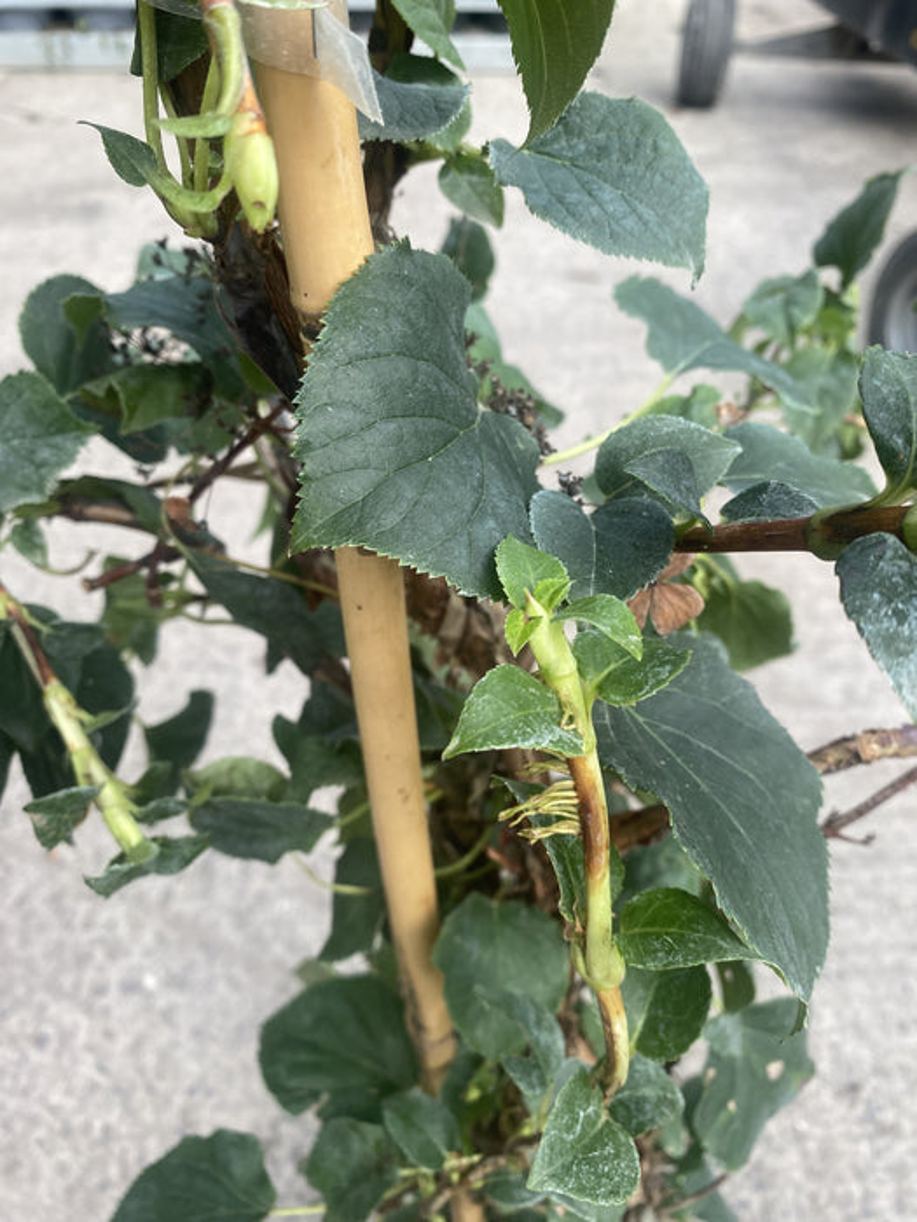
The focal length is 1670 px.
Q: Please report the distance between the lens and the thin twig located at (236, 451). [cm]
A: 43.8
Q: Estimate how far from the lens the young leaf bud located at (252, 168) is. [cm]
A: 27.1
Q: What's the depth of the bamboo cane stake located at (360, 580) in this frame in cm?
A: 36.6
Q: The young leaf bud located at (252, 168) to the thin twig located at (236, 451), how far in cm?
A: 17.2
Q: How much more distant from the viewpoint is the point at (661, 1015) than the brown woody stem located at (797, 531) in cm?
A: 8.7
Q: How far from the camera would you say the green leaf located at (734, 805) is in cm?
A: 34.8
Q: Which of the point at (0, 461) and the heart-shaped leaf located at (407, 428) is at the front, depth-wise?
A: heart-shaped leaf located at (407, 428)
